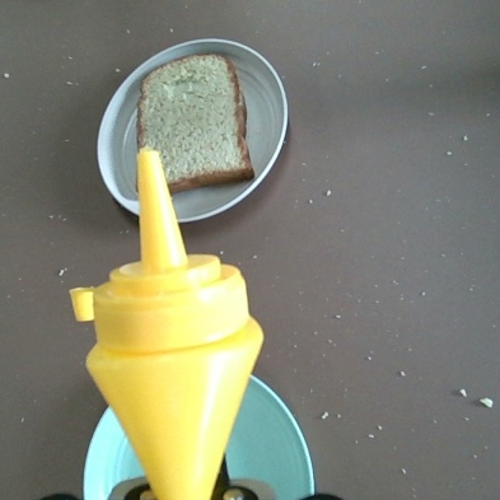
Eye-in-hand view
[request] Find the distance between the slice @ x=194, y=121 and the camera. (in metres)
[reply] Around 0.479 metres.
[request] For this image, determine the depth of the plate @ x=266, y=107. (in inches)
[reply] That's 18.7 inches.
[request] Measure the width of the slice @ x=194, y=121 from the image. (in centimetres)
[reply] The slice @ x=194, y=121: about 11.1 centimetres.
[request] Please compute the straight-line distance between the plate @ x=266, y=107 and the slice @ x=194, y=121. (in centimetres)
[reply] roughly 7.2 centimetres
